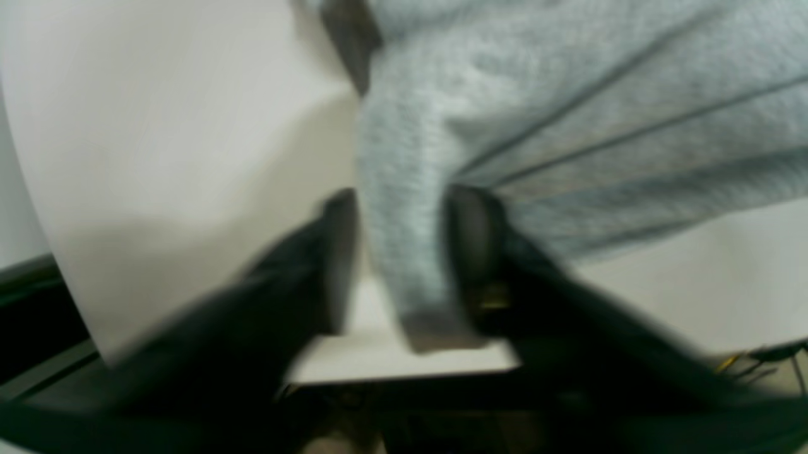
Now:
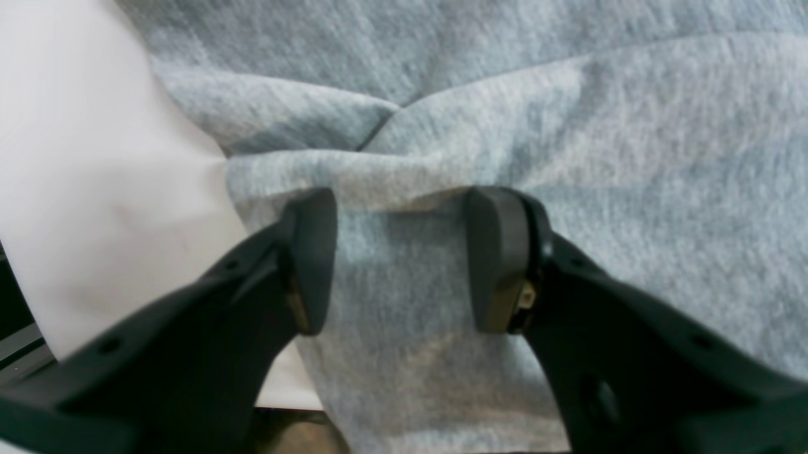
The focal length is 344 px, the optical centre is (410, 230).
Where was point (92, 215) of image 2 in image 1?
[168, 221]
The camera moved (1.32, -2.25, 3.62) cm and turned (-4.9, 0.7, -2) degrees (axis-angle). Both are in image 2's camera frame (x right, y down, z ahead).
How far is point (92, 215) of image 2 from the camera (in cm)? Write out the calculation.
Same point in image 1: (168, 221)
Lens distortion: small
Without the rotation = (168, 221) rotated by (4.9, -0.7, 2) degrees = (161, 183)
Disparity in x = 161 - 92 = 69 px
Pixels from centre = 161 - 410 = -249 px
Depth = (focal length × move right - pixels from centre × move ahead) / disparity = (344 × 1.32 - (-249) × 3.62) / 69 = (454.08 - (-901.38)) / 69 = 1355.46 / 69 = 19.6 cm
